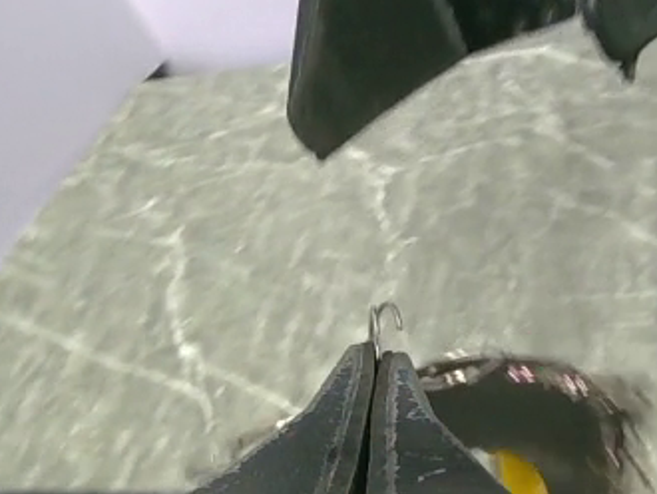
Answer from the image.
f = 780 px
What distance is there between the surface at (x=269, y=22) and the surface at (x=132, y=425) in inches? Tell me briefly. Around 19.3 in, point to point.
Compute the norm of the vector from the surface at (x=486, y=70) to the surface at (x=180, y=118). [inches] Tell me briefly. Just about 13.1 in.
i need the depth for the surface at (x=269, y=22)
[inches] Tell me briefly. 34.5 in or so.
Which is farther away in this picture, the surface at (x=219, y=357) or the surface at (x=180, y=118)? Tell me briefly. The surface at (x=180, y=118) is the more distant one.
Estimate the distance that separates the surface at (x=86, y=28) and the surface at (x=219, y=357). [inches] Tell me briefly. roughly 18.4 in
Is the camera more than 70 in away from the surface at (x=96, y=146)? Nope
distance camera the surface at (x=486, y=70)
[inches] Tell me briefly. That's 27.4 in.
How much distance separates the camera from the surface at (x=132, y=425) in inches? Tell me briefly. I'd say 22.3 in.
